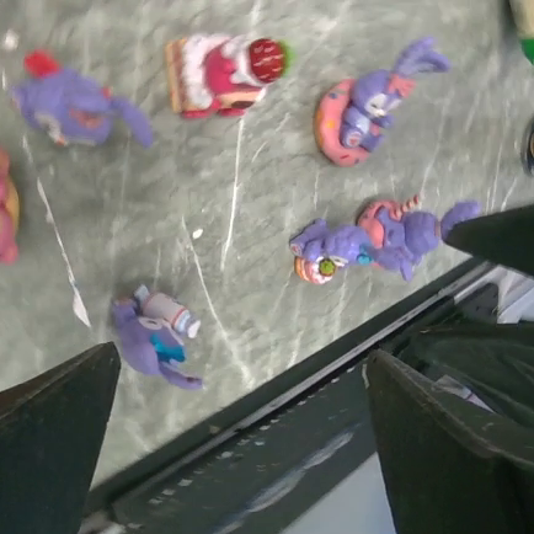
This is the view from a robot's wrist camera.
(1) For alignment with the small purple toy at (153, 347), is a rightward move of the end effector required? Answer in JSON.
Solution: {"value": false}
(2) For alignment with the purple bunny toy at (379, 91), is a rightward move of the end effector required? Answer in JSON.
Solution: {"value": true}
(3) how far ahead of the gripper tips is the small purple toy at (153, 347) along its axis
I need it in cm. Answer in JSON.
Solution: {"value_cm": 5.6}
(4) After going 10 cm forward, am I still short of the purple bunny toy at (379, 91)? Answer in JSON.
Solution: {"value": true}
